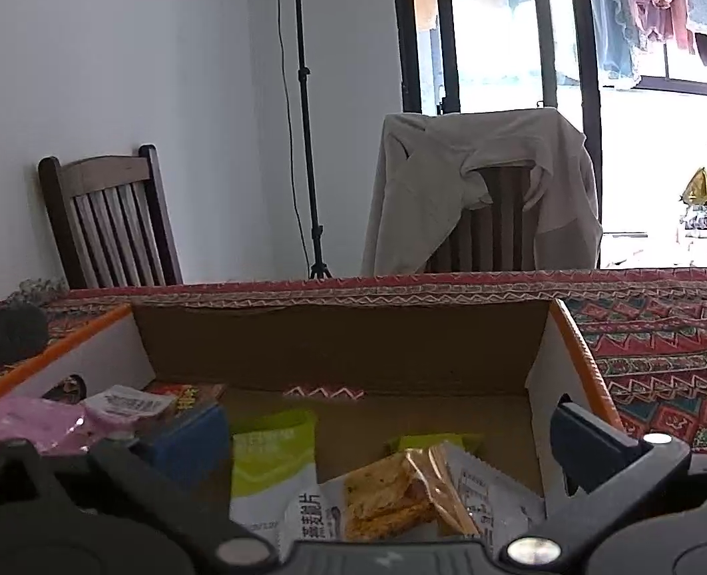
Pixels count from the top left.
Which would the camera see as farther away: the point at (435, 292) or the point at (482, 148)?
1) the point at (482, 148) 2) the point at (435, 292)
1)
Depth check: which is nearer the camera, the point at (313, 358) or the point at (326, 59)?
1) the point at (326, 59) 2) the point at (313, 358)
2)
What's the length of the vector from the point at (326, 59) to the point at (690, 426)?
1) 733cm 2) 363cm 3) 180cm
3)
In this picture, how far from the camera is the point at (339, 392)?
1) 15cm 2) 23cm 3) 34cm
3)
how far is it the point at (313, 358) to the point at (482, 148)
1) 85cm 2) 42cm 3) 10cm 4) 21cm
1)
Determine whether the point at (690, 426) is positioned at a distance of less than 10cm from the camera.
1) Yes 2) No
2)
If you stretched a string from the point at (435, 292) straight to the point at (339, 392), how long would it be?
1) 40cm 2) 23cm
2)
